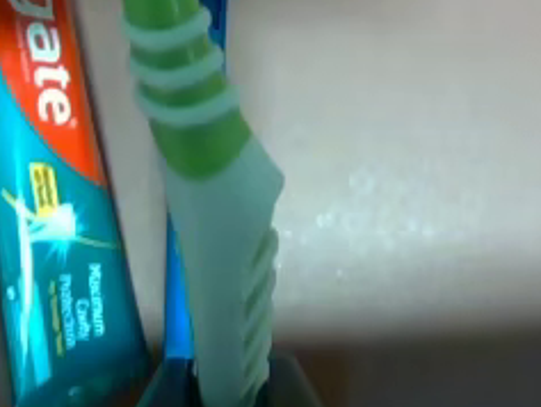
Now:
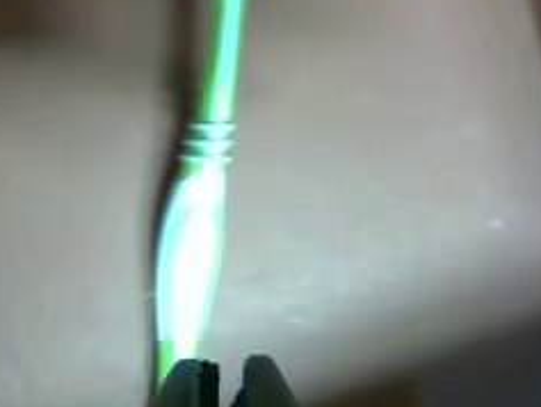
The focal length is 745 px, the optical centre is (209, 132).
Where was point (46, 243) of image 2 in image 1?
[324, 108]
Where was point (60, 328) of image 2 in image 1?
[307, 194]
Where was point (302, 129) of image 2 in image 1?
out of view
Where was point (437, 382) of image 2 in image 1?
out of view
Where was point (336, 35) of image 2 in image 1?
out of view
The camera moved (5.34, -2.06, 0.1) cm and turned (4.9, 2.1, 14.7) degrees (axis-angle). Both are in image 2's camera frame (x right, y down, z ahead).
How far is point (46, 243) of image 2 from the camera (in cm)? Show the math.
Match in image 1: (324, 108)
Lens distortion: small
Corrected for the turn = (324, 108) rotated by (-4.9, -2.1, -14.7) degrees = (295, 146)
Shift in x = 295 - 46 = 249 px
Pixels from centre = 295 - 209 = 86 px
Depth = (focal length * move right - pixels from centre * move ahead) / shift = (745 * 5.34 - 86 * 0.1) / 249 = (3978.3 - 8.6) / 249 = 3969.7 / 249 = 15.9 cm
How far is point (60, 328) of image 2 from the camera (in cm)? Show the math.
Match in image 1: (307, 194)
Lens distortion: small
Corrected for the turn = (307, 194) rotated by (-4.9, -2.1, -14.7) degrees = (301, 234)
Shift in x = 301 - 60 = 241 px
Pixels from centre = 301 - 209 = 92 px
Depth = (focal length * move right - pixels from centre * move ahead) / shift = (745 * 5.34 - 92 * 0.1) / 241 = (3978.3 - 9.2) / 241 = 3969.1 / 241 = 16.5 cm
